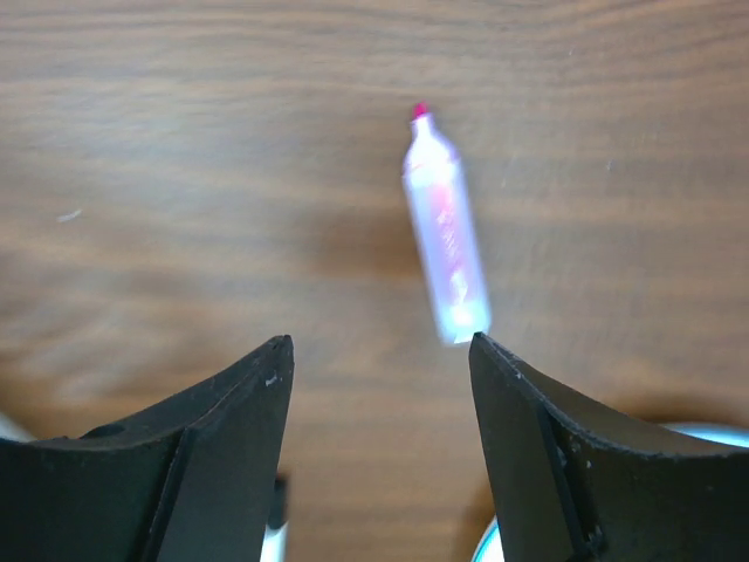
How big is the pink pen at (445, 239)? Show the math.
Actual size ≈ 10.3 cm
Opposite edges: (417, 104), (466, 340)
Size in pixels = √((466 − 417)² + (340 − 104)²) = 241 px
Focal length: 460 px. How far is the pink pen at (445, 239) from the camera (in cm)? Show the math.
Distance from the camera = focal length × actual size ÷ size in pixels = 460 × 10.3 ÷ 241 = 19.7 cm
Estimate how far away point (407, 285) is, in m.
0.21
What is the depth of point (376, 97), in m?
0.19
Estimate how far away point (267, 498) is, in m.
0.12
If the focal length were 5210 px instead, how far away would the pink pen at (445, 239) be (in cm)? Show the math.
Distance from the camera = focal length × actual size ÷ size in pixels = 5210 × 10.3 ÷ 241 = 222.7 cm
